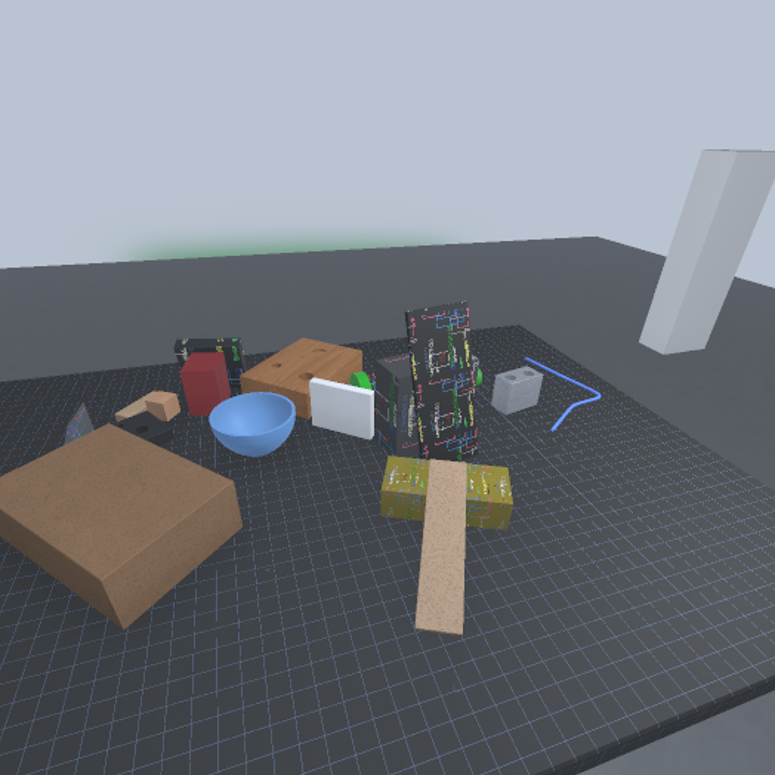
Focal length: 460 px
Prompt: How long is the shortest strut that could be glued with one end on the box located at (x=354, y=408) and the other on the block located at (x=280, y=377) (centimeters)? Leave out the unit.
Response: 1.4

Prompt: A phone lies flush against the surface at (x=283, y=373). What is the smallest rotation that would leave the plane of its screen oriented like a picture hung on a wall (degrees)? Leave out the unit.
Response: 87

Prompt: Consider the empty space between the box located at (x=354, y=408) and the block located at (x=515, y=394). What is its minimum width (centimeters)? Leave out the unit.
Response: 19.9

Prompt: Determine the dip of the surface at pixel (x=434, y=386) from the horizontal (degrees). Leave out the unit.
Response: 74

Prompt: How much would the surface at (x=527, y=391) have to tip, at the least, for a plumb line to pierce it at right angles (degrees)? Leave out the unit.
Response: 90

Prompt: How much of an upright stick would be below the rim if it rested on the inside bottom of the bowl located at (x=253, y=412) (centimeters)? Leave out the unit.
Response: 4.8

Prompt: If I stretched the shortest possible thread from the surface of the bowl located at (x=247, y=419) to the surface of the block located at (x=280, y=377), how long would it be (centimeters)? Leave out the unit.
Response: 3.3

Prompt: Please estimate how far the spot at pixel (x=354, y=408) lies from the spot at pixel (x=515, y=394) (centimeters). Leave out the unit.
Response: 24.2

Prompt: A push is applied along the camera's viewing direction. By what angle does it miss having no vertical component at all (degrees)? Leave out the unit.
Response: 29

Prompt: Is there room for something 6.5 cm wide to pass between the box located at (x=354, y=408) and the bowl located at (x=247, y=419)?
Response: no

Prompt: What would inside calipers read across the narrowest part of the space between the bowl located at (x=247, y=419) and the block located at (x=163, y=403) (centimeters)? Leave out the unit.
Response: 10.1

